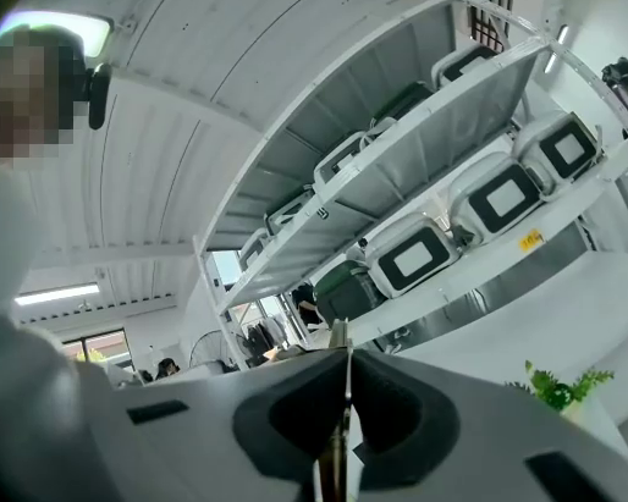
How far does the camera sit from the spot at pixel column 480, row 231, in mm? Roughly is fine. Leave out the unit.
429
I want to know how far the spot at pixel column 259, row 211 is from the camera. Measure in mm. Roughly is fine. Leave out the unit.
1184
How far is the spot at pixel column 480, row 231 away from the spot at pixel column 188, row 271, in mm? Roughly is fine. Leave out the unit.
3508
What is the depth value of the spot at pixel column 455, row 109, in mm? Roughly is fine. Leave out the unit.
387
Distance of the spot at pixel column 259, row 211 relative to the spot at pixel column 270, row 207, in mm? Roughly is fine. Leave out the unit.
355
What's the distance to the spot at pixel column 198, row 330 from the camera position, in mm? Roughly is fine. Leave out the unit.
3602
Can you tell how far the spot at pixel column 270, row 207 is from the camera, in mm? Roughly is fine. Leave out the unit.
864
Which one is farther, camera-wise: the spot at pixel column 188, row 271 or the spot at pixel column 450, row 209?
spot at pixel column 188, row 271
